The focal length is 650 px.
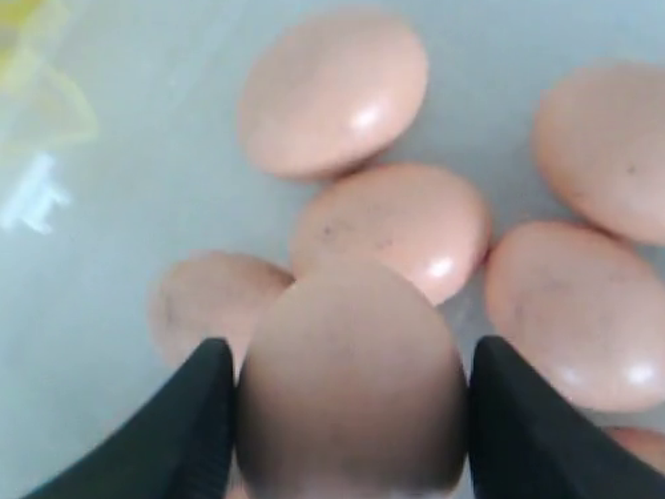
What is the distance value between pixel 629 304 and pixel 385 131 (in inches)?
3.04

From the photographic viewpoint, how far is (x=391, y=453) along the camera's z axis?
0.100 m

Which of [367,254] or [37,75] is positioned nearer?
[367,254]

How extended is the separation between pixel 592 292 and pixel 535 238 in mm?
21

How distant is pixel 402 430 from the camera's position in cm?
10.1

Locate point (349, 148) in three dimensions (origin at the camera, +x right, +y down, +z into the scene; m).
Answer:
(0.005, -0.028, 0.178)

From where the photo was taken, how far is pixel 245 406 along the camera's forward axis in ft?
0.356

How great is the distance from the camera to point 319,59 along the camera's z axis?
178 millimetres

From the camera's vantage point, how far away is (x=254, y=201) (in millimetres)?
234

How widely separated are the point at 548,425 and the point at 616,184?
94 mm

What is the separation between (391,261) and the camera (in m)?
0.176

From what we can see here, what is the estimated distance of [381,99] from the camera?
172 mm

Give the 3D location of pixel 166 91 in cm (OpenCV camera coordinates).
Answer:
(-6.0, -5.7, 23.7)

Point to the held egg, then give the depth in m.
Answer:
(347, 410), 0.101 m

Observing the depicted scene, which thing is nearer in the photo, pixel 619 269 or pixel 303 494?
pixel 303 494

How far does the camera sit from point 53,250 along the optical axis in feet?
0.841

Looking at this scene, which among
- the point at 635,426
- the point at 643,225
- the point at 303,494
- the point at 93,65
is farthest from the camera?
the point at 93,65

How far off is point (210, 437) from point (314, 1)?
0.162m
